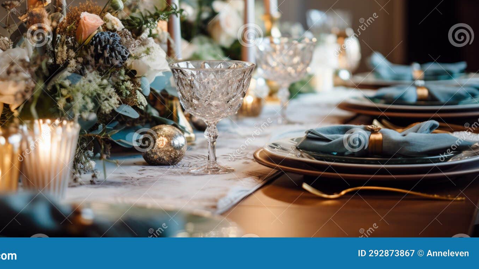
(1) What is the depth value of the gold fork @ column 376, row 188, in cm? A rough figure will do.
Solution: In camera coordinates, the gold fork @ column 376, row 188 has a depth of 95 cm.
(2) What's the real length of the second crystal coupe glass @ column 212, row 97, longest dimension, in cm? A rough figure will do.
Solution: A ruler laid along the second crystal coupe glass @ column 212, row 97 would read about 14 cm.
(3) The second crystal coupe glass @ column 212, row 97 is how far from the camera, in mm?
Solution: The second crystal coupe glass @ column 212, row 97 lies at roughly 1048 mm from the camera.
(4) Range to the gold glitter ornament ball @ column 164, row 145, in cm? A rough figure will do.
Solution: The gold glitter ornament ball @ column 164, row 145 appears at a camera distance of 109 cm.
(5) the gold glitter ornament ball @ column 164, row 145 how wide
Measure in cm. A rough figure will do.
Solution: Edge to edge, the gold glitter ornament ball @ column 164, row 145 spans 6 cm.
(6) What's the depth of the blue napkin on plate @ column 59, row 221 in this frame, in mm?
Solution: From the lens, the blue napkin on plate @ column 59, row 221 is about 828 mm away.
